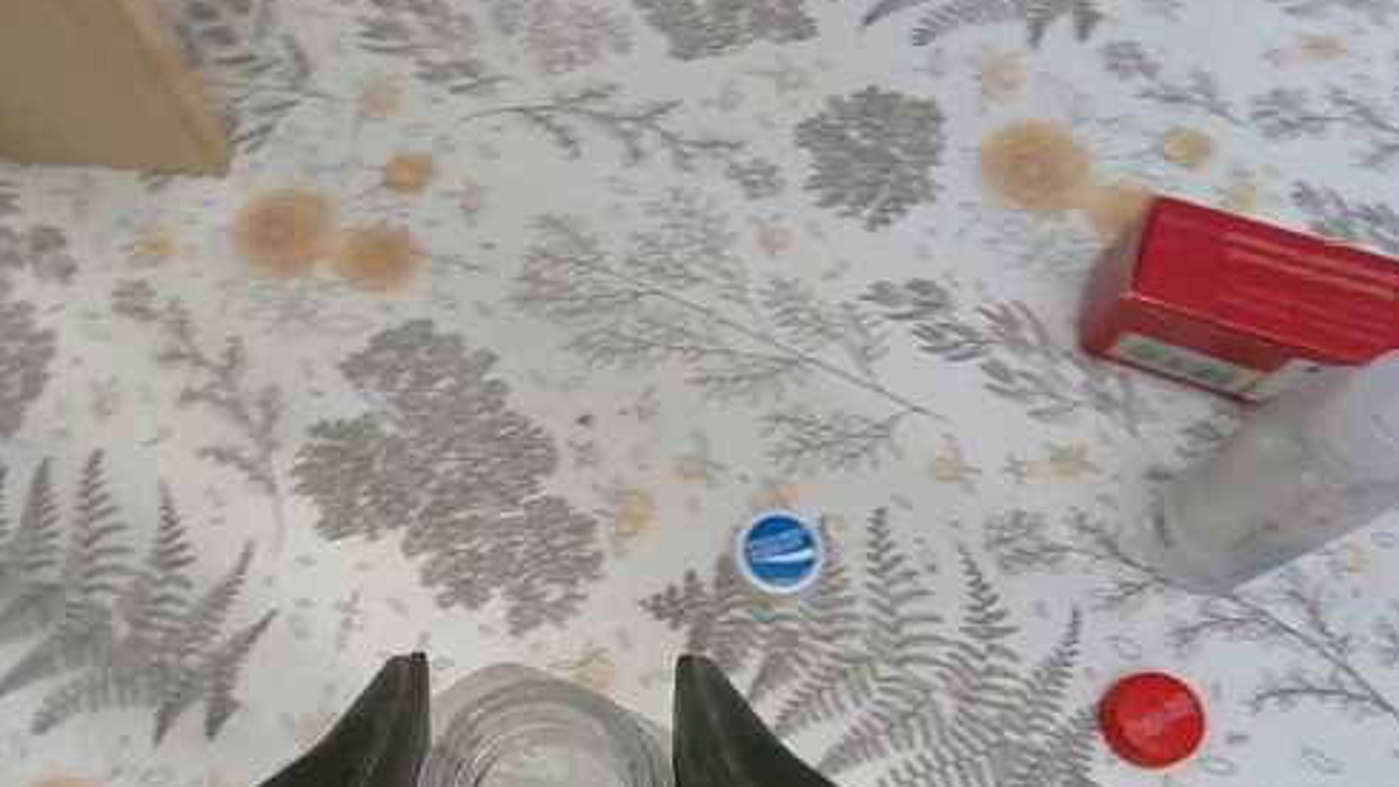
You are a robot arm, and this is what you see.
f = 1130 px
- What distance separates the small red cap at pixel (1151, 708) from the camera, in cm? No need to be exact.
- about 35 centimetres
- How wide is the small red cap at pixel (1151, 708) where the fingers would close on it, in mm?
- about 31 millimetres
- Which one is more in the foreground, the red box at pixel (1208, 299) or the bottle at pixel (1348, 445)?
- the bottle
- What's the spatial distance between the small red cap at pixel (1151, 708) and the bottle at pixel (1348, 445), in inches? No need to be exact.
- about 4 inches
